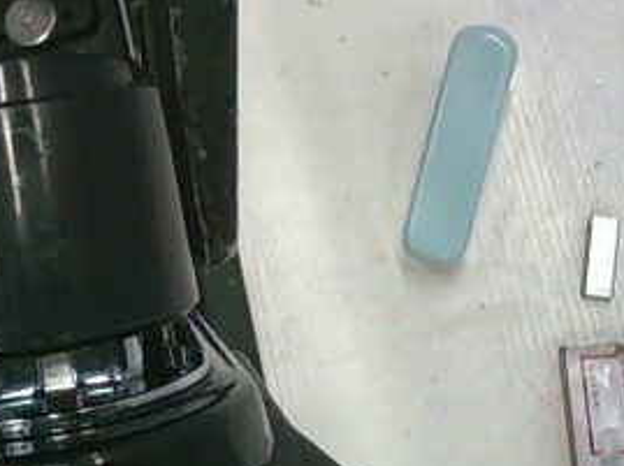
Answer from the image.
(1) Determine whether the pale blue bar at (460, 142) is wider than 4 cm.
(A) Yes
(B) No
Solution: B
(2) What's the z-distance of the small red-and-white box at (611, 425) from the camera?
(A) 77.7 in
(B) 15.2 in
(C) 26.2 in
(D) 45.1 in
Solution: B
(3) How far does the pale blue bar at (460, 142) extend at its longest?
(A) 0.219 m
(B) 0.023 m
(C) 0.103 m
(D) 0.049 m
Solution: C
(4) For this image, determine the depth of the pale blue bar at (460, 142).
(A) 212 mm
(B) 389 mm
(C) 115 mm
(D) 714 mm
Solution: B
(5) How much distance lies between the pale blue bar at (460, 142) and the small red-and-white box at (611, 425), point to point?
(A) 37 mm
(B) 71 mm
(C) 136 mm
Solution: C
